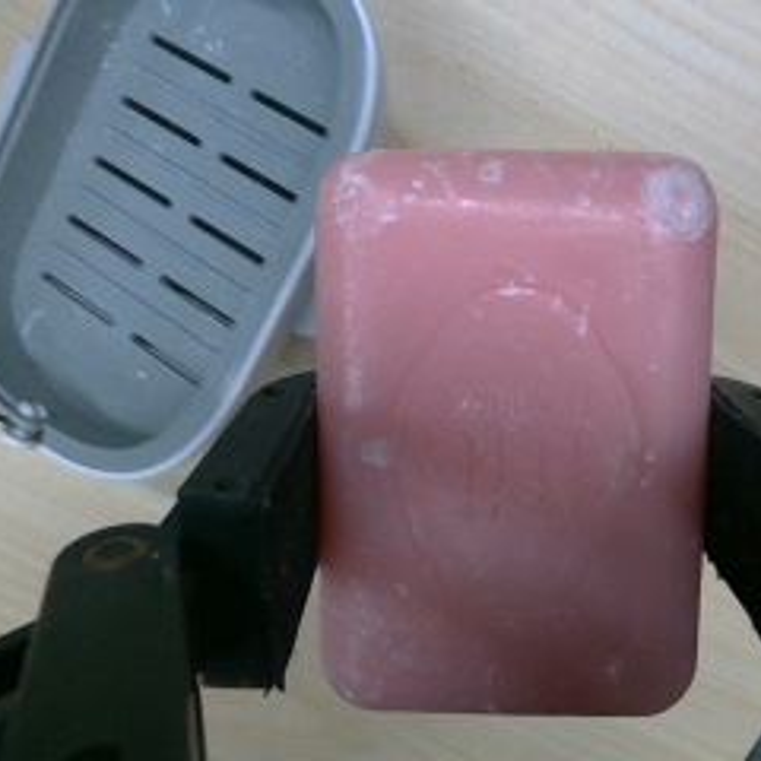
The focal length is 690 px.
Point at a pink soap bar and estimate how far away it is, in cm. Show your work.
Pixel: (518, 264)
Endpoints: (516, 153), (516, 711)
Span in pixels = 711 - 153 = 558 px
Actual span ≈ 6.8 cm
Distance = focal length * actual span / span in pixels = 690 * 6.8 / 558 = 8.4 cm
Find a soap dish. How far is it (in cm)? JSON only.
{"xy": [172, 118], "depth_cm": 16.9}
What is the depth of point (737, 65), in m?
0.198
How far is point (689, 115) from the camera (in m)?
0.201
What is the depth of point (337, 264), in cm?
8.0
